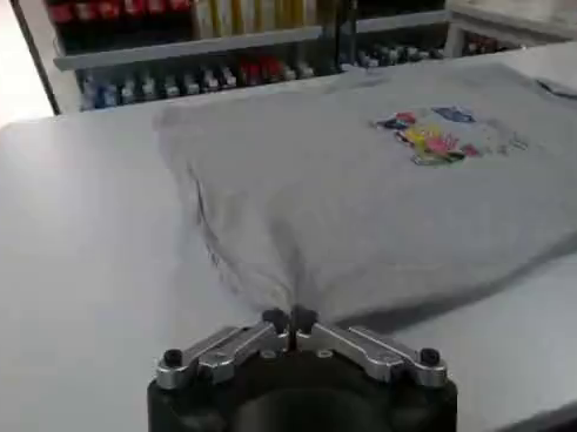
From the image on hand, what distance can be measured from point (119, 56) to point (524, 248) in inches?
50.11

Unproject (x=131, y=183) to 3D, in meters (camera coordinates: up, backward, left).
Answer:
(0.036, -0.421, 0.176)

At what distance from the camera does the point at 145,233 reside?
0.350m

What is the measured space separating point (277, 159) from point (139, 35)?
1.066 metres

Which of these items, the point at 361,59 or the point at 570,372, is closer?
the point at 570,372

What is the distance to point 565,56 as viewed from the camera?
743 millimetres

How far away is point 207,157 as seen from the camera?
448 mm

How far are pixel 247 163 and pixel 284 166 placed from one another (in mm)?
44

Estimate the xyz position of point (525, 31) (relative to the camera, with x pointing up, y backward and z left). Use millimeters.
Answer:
(490, -1066, -627)

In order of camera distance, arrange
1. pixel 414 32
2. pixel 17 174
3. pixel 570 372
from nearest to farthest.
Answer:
pixel 570 372
pixel 17 174
pixel 414 32

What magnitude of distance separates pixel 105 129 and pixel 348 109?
347 millimetres

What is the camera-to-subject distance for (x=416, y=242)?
0.305 m

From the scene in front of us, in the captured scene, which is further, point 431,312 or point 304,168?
point 304,168

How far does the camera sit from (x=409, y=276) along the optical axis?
27.7 cm

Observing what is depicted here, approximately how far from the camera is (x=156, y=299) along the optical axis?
284mm

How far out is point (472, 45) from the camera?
5.165 feet

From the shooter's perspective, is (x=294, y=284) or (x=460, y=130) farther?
(x=460, y=130)

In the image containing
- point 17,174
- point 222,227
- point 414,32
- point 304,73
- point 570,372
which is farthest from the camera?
point 414,32

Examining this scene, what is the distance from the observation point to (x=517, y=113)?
520mm

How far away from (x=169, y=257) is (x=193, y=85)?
1.167 m

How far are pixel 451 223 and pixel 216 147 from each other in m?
0.277

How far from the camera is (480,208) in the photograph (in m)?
0.339

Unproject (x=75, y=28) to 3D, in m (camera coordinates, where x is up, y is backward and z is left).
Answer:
(0.580, -1.160, 0.659)
